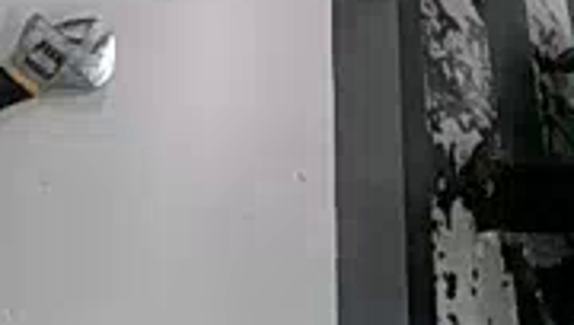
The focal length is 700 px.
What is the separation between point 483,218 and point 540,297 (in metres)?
0.346

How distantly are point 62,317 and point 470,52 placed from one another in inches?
86.89

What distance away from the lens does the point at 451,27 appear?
2314mm

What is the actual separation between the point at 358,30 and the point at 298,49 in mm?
1464

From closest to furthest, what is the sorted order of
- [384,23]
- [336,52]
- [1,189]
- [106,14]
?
[1,189] → [106,14] → [336,52] → [384,23]

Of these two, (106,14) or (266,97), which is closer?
(106,14)

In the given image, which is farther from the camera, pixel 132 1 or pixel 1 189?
pixel 132 1

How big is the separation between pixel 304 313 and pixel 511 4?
2.551 m

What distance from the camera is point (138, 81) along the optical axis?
0.388 metres

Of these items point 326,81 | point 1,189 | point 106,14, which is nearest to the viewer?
point 1,189

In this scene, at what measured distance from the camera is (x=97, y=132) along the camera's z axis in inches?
14.23

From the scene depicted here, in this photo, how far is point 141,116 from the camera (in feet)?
1.262

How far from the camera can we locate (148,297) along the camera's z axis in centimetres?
36.2

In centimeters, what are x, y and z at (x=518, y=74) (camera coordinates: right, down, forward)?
(84.3, -32.9, 260.2)

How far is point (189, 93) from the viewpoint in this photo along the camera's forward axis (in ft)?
1.358

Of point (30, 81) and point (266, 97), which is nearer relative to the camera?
point (30, 81)

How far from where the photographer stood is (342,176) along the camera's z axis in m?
1.713

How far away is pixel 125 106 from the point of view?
0.378 metres

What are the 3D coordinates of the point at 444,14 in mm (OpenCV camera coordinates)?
(520, -496, 2311)

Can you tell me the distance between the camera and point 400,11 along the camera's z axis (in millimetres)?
2100

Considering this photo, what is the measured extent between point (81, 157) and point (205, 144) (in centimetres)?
8.6

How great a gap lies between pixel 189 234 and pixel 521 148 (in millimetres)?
2234

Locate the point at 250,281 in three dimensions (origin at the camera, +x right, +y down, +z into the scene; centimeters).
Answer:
(-2.3, 6.9, 41.6)
